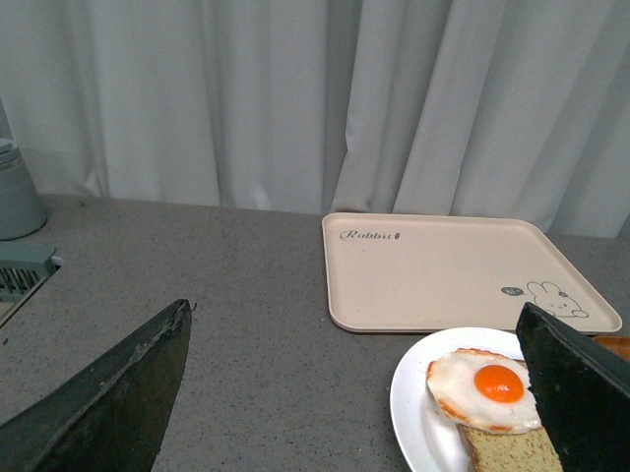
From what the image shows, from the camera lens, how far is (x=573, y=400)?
0.257 feet

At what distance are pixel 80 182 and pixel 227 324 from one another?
444 millimetres

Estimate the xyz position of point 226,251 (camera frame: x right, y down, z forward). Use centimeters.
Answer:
(-13.2, 1.4, 59.1)

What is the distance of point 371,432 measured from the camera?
36.3 centimetres

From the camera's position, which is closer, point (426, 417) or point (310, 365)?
point (426, 417)

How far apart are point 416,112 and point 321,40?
17.7 cm

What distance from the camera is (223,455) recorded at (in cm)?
33.5

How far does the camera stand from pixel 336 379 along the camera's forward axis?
409mm

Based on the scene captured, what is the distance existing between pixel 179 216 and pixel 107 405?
0.638m

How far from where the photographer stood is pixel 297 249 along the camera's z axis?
607mm

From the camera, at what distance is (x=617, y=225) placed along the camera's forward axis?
69.1cm

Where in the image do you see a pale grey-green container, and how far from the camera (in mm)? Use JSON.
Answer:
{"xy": [15, 197], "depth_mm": 571}

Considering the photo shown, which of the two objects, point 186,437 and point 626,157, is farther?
point 626,157

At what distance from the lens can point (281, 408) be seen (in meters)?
0.377

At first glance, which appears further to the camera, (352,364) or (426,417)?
(352,364)

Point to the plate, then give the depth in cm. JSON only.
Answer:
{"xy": [418, 393], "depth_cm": 37.7}

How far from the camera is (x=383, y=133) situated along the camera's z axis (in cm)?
61.1

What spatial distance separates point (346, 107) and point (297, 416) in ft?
1.443

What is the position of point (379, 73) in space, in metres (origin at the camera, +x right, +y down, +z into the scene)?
(0.090, -0.235, 0.545)
